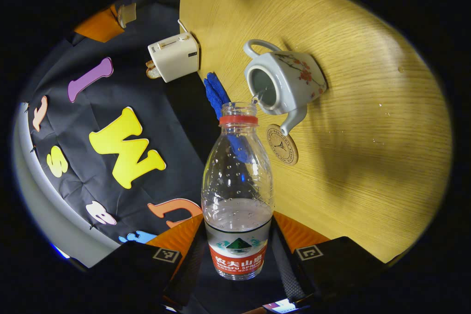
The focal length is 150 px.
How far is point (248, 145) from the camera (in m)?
0.097
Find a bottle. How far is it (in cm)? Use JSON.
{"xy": [237, 188], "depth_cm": 9.3}
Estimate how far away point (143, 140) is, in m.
0.532
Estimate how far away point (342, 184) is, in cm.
17.1
